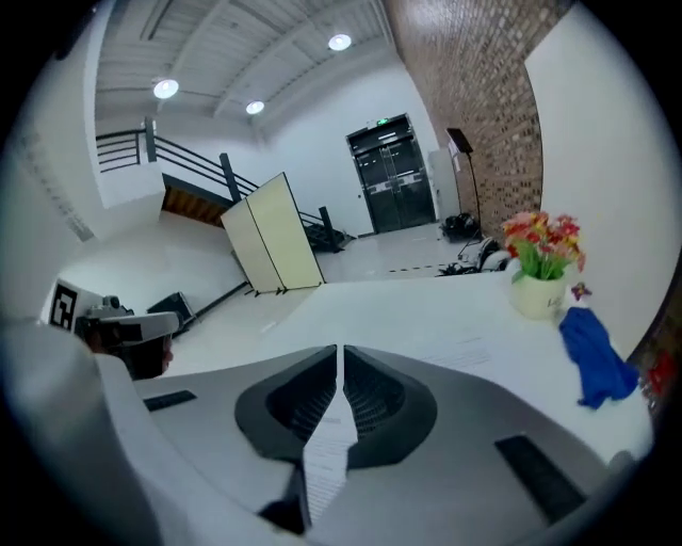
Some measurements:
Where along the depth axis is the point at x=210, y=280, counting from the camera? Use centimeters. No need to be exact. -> 341
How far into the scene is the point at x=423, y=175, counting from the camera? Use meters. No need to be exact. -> 3.91
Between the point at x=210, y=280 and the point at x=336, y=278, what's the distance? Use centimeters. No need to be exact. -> 330
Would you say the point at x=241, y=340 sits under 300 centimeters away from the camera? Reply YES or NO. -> YES.
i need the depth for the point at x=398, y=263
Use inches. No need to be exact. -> 99
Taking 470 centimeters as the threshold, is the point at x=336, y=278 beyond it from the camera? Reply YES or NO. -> NO.
